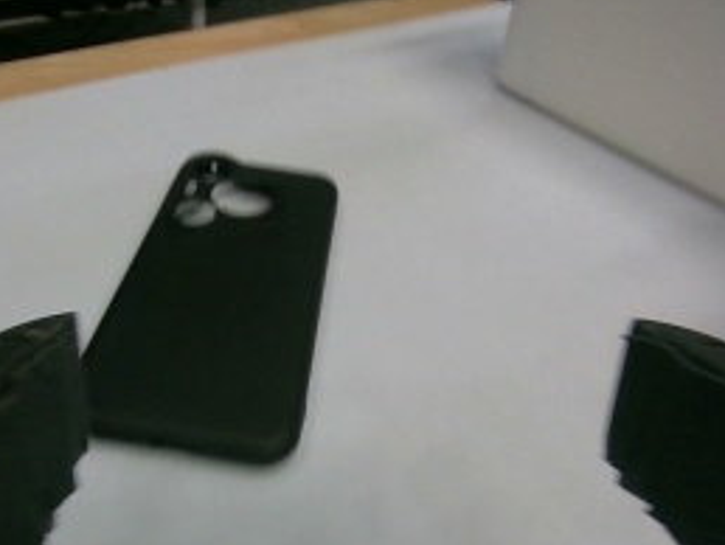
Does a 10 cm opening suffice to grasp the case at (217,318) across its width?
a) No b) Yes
b
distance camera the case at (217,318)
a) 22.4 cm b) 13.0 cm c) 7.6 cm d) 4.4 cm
a
